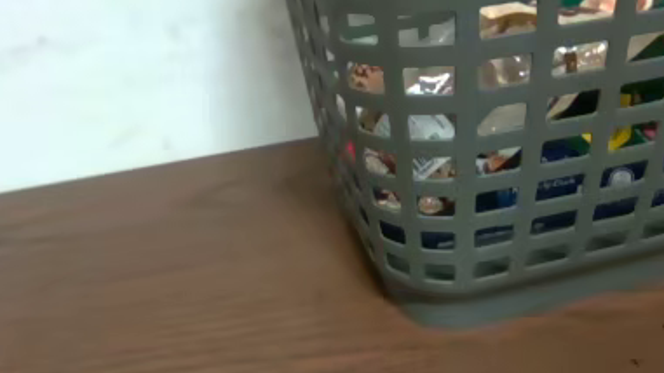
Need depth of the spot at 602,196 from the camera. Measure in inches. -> 11.9 inches
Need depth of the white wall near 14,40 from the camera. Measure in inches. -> 21.4 inches
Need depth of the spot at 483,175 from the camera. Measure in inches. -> 10.9 inches
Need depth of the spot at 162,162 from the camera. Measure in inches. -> 24.5 inches
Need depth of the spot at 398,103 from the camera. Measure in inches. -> 10.1 inches
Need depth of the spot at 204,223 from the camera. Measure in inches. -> 19.5 inches
